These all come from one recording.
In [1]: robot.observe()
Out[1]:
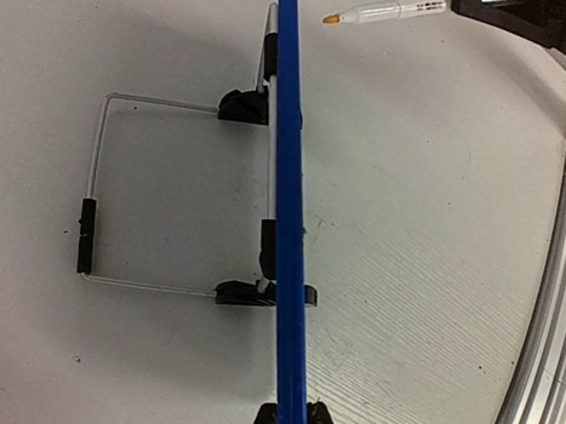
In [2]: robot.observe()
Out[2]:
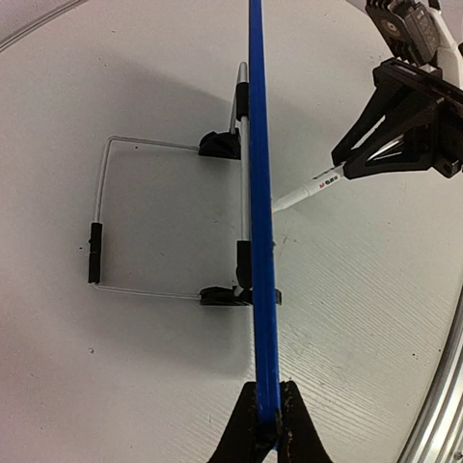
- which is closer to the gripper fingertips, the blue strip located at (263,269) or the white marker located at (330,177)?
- The blue strip
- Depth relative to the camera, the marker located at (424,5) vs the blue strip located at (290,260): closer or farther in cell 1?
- Farther
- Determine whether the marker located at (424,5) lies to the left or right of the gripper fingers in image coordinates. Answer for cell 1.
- Right
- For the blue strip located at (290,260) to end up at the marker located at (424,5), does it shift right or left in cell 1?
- Right
